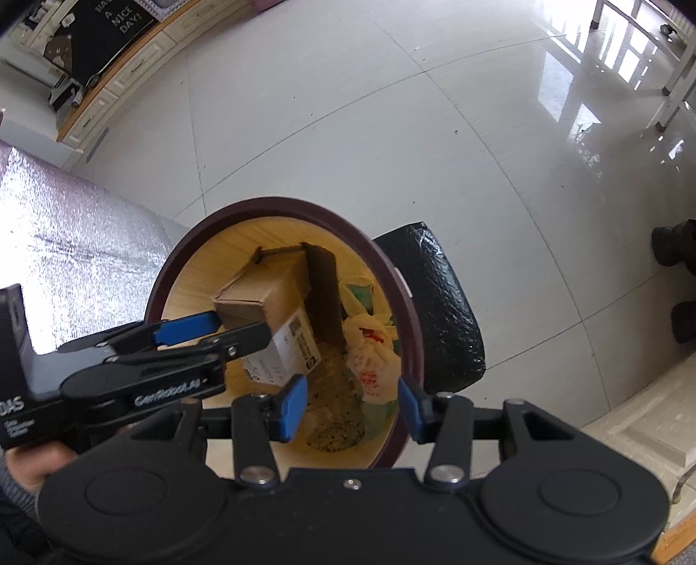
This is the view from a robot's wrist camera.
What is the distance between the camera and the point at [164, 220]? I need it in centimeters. The point at [164, 220] sits about 53.0 cm away.
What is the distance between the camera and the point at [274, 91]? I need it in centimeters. The point at [274, 91] sits about 91.5 cm away.
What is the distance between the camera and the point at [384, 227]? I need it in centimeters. The point at [384, 227] sits about 74.4 cm away.
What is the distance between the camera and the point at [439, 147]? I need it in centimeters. The point at [439, 147] sits about 72.5 cm away.
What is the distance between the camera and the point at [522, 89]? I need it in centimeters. The point at [522, 89] sits about 67.3 cm away.
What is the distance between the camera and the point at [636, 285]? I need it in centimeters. The point at [636, 285] sits about 54.9 cm away.
